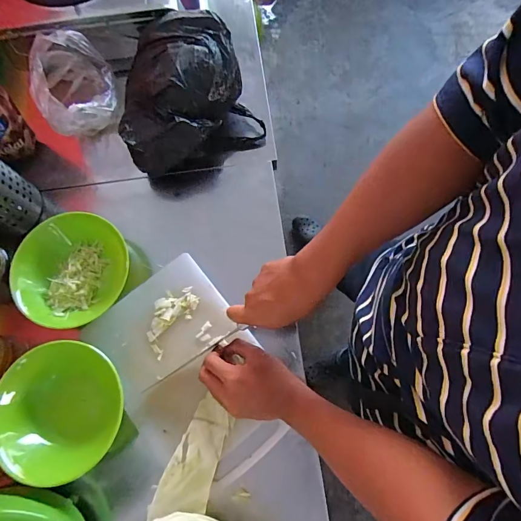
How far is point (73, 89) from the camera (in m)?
0.539
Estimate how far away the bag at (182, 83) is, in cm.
58.8
